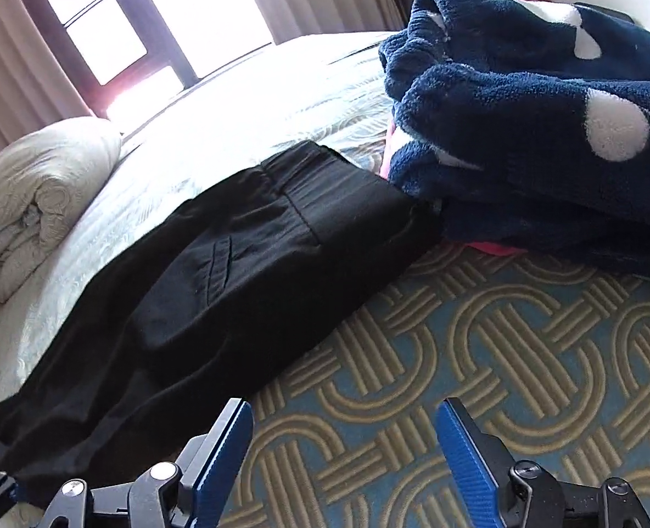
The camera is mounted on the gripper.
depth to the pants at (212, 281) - 229 mm.
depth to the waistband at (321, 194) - 232 mm.
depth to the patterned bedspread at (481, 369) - 145 mm.
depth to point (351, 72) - 552 mm.
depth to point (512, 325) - 152 mm.
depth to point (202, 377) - 181 mm.
